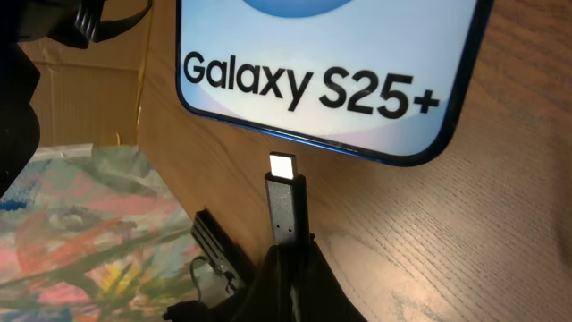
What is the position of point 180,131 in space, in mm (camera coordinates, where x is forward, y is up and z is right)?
(603, 57, -213)

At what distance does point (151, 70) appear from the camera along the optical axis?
0.663 metres

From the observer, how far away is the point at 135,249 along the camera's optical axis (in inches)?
40.98

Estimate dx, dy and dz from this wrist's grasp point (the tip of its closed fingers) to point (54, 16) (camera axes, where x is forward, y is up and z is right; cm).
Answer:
(3.1, 9.7, -10.0)

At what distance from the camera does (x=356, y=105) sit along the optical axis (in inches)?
2.41

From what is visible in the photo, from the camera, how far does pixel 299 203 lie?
0.088 meters

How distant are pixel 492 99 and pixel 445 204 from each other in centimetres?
10.0

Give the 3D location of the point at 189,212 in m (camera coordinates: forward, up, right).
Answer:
(0.618, -0.113, -0.199)

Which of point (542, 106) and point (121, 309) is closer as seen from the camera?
point (542, 106)

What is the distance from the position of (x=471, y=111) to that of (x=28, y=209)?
93.2 centimetres

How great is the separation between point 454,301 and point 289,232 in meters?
0.274

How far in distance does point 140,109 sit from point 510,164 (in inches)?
29.44

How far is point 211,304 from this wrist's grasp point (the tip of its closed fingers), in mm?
449

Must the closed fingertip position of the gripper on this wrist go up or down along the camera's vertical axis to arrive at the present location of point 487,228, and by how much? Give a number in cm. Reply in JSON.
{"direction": "down", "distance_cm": 2.6}

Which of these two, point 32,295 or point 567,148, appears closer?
point 567,148

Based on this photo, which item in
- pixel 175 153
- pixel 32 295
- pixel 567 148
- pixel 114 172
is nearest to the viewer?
pixel 567 148

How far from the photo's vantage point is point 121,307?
1.183 meters

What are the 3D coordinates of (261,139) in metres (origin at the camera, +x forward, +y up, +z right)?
(0.437, 0.031, -0.033)

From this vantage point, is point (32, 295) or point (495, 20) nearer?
point (495, 20)

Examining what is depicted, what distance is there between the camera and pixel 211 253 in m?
0.529

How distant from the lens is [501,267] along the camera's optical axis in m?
0.248

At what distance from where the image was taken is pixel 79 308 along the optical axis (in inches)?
40.33

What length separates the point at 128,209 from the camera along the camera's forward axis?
3.004 ft

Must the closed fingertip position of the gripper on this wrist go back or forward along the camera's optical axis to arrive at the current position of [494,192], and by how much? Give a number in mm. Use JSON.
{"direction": "forward", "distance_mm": 151}

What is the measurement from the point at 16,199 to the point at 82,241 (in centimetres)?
24.6

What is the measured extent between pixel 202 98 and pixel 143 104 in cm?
72.3

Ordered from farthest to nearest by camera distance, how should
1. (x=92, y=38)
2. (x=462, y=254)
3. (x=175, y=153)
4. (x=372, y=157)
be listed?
(x=175, y=153) → (x=462, y=254) → (x=92, y=38) → (x=372, y=157)
